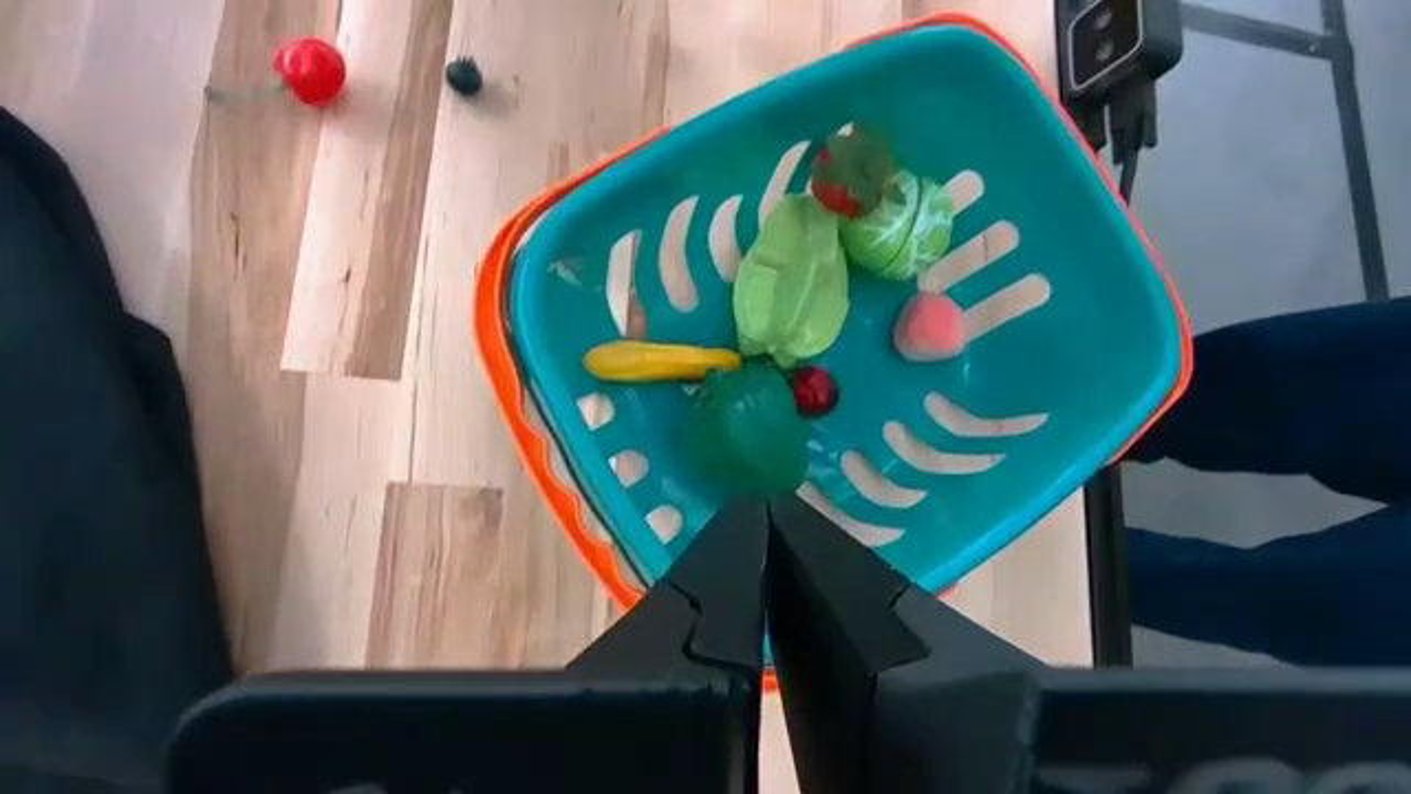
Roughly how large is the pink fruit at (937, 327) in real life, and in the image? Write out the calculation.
Actual span ≈ 2.9 cm
Endpoints: (896, 327), (964, 327)
Apparent span = 964 - 896 = 68 px
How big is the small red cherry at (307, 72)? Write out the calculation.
Actual span ≈ 2.5 cm
Endpoints: (289, 90), (333, 47)
Apparent span = √((333 - 289)² + (90 - 47)²) = 62 px
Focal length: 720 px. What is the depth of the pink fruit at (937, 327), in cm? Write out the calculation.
Depth = focal length · actual span / apparent span = 720 · 2.9 / 68 = 30.7 cm
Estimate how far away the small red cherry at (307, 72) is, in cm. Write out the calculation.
Depth = focal length · actual span / apparent span = 720 · 2.5 / 62 = 29.0 cm
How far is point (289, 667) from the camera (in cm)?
25.8
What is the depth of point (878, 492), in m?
0.310
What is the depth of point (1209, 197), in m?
1.532
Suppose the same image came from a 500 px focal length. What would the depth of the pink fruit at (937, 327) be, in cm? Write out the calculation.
Depth = focal length · actual span / apparent span = 500 · 2.9 / 68 = 21.3 cm
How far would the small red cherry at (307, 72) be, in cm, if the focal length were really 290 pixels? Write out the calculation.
Depth = focal length · actual span / apparent span = 290 · 2.5 / 62 = 11.7 cm
